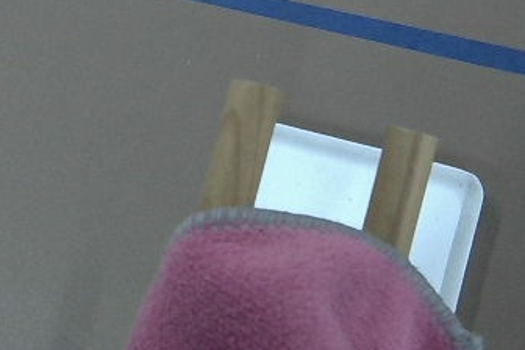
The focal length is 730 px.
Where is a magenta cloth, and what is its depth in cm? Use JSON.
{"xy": [292, 346], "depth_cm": 16.6}
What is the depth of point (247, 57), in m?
0.340
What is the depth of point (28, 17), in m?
0.379
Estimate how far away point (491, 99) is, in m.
0.304
